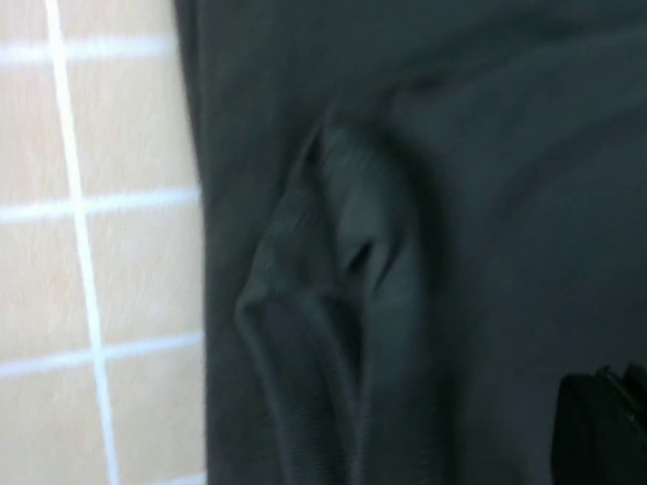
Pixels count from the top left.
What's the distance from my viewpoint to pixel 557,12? 0.197 meters
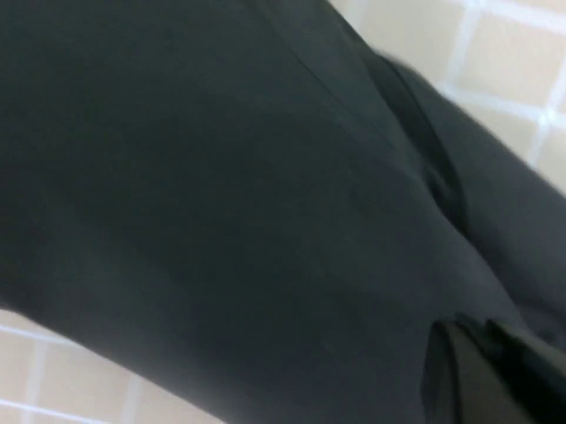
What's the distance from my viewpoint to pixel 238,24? 0.213 meters
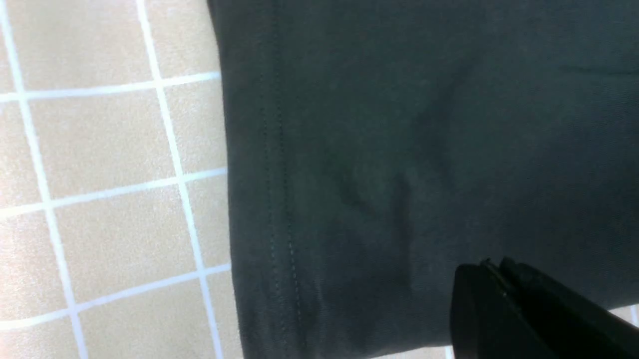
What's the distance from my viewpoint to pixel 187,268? 0.190 meters
